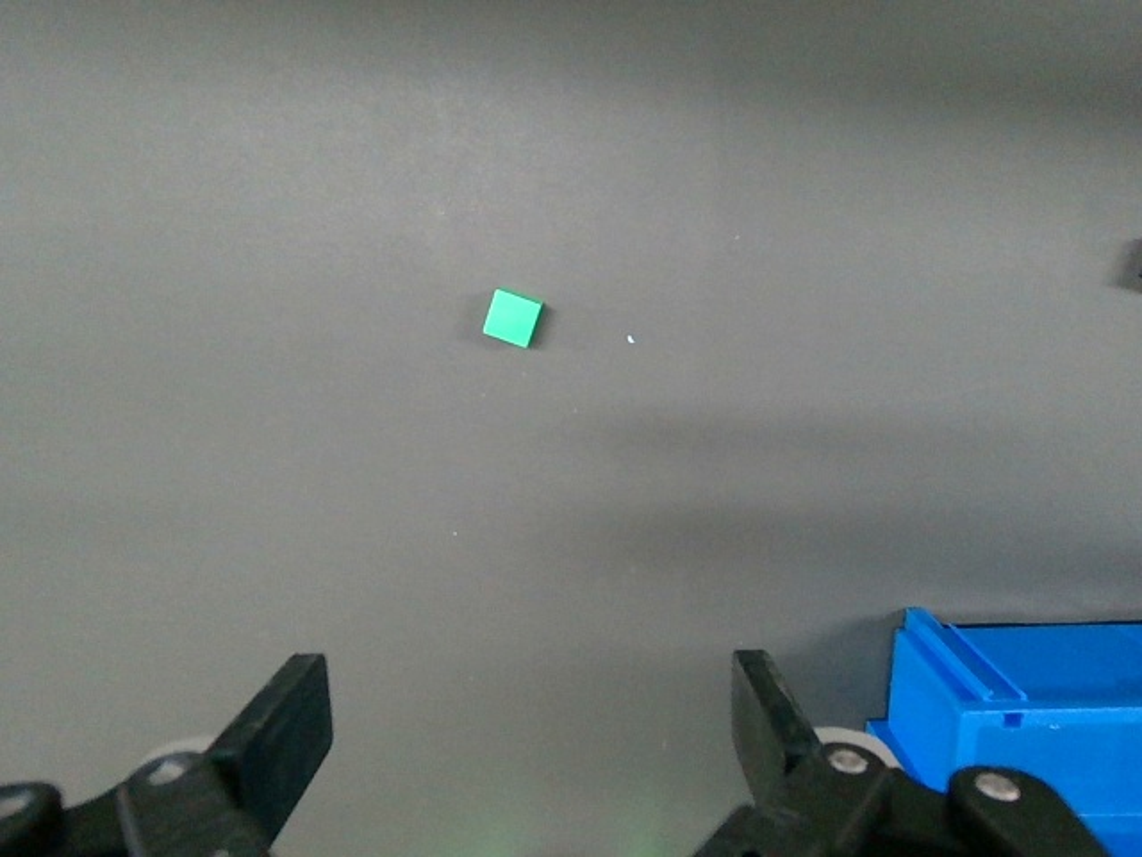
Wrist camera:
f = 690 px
Query: What's the actual width across the green cube at [513, 320]?
A. 6.6 inches
B. 4.1 inches
C. 1.6 inches
D. 2.6 inches
Result: C
Query: I'd like the distance from the camera to the green cube at [513, 320].
A. 68.0 inches
B. 122.2 inches
C. 37.8 inches
D. 21.0 inches
Result: D
